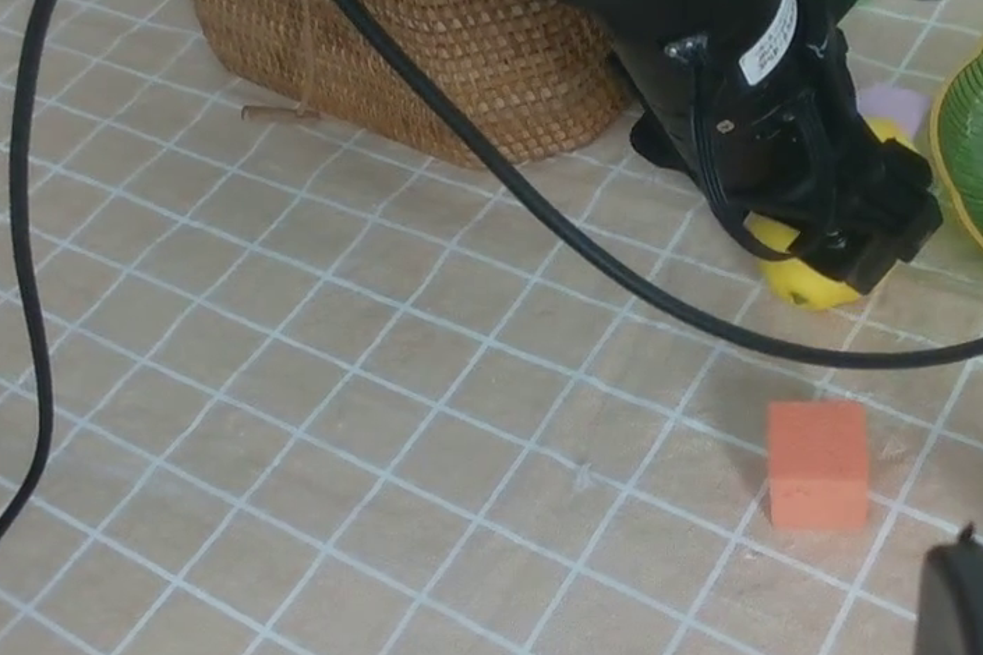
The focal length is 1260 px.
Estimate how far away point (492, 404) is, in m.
0.55
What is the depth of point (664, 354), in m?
0.55
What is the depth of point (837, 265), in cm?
44.0
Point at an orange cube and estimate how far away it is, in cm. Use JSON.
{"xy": [819, 464], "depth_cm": 46.0}
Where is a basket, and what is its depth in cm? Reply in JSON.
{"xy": [509, 46], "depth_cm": 58.3}
